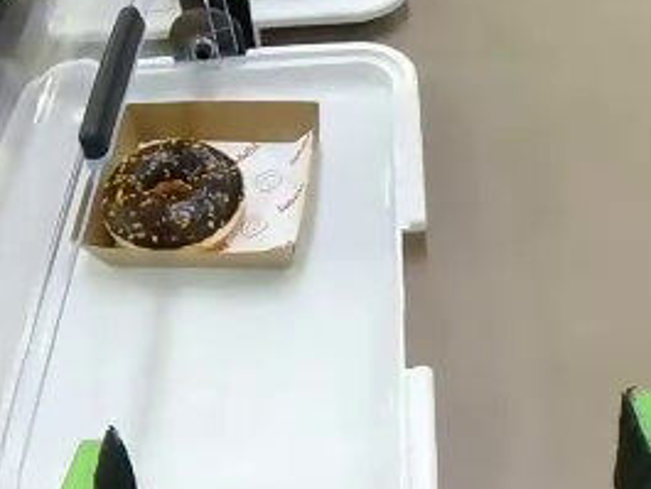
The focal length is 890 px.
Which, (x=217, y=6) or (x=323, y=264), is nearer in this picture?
(x=323, y=264)

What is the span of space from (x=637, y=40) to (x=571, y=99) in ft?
0.311

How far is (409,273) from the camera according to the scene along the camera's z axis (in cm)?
54.4

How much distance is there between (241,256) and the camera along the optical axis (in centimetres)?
53.2

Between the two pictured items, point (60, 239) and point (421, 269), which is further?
point (421, 269)

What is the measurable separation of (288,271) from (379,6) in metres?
0.250

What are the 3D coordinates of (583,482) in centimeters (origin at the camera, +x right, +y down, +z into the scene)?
(13.7, 12.8, 45.1)

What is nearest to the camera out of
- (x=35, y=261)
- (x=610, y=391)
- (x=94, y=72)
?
(x=35, y=261)

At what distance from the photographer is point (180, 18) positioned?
24.90 inches

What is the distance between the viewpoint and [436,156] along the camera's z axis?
1.989 feet

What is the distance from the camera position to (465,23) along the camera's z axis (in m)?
0.692

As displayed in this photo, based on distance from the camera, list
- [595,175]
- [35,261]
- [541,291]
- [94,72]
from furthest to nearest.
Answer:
[595,175], [541,291], [94,72], [35,261]

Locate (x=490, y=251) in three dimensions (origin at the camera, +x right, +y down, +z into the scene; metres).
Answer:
(0.103, 0.005, 0.551)

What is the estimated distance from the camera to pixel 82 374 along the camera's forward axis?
51.0 cm

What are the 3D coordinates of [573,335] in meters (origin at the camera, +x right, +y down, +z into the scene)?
(0.145, 0.054, 0.507)

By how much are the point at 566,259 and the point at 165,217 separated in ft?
0.823

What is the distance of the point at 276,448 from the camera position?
0.467 m

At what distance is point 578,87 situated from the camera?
0.639m

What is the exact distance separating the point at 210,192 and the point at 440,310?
0.163 m

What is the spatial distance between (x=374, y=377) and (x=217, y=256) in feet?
0.400

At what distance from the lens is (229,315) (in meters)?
0.527

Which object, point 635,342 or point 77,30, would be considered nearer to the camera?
point 77,30

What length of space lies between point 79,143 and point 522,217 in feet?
1.018
